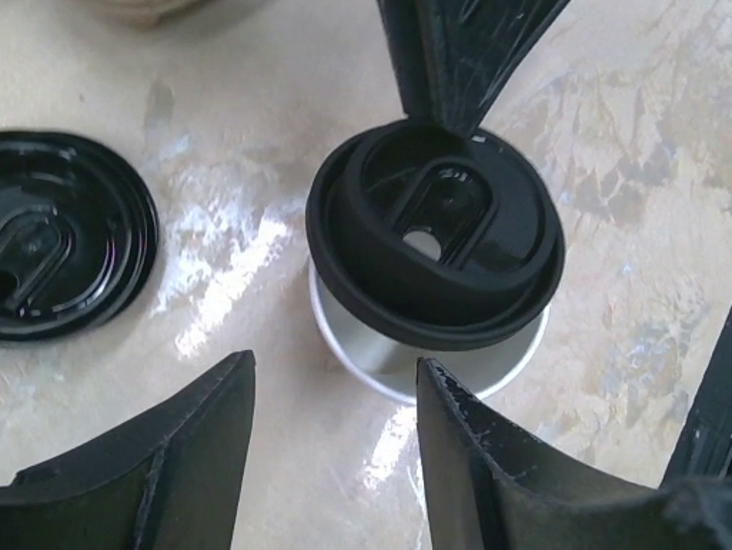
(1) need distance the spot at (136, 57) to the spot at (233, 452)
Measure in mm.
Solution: ~238 mm
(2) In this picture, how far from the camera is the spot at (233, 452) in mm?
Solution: ~119 mm
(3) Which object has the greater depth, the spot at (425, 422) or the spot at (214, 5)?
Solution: the spot at (214, 5)
